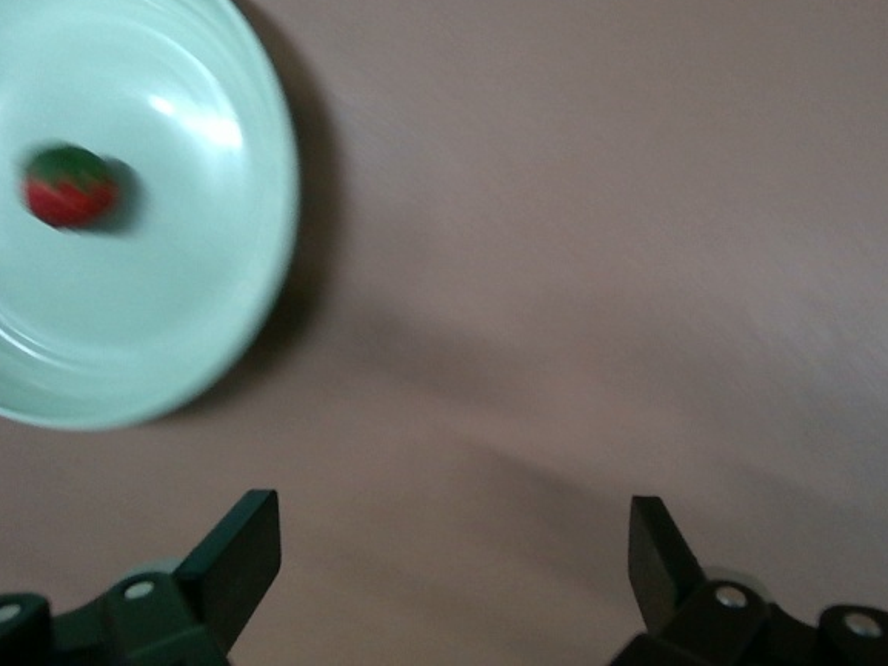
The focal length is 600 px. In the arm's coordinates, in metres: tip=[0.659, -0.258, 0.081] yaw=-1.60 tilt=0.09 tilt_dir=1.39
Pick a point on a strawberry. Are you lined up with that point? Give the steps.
Strawberry: pixel (68, 185)
Going straight down, the gripper lands at: (486, 438)
Error right in the picture ≈ -0.155 m
Error up in the picture ≈ 0.105 m
Picture right, in the arm's axes = (cos(yaw), sin(yaw)) = (cos(-1.60), sin(-1.60)) = (-0.029, -1.000)
Picture up, in the arm's axes = (-sin(yaw), cos(yaw)) = (1.000, -0.029)
Move = error right × picture right + error up × picture up = -0.155 × (-0.029, -1.000) + 0.105 × (1.000, -0.029) = (0.109, 0.152) m
New position = tip + move = (0.659, -0.258) + (0.109, 0.152) = (0.768, -0.106) m
Length of the move = √(0.109² + 0.152²) = 0.187 m
Lined up (within 0.02 m)? 0.187 ≥ 0.02, so no
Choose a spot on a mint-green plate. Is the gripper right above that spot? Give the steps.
Mint-green plate: pixel (126, 59)
Going straight down, the gripper lands at: (486, 438)
Error right in the picture ≈ -0.146 m
Error up in the picture ≈ 0.159 m
Picture right, in the arm's axes = (cos(yaw), sin(yaw)) = (cos(-1.60), sin(-1.60)) = (-0.029, -1.000)
Picture up, in the arm's axes = (-sin(yaw), cos(yaw)) = (1.000, -0.029)
Move = error right × picture right + error up × picture up = -0.146 × (-0.029, -1.000) + 0.159 × (1.000, -0.029) = (0.163, 0.141) m
New position = tip + move = (0.659, -0.258) + (0.163, 0.141) = (0.822, -0.117) m
Length of the move = √(0.163² + 0.141²) = 0.216 m
Lined up (within 0.02 m)? 0.216 ≥ 0.02, so no
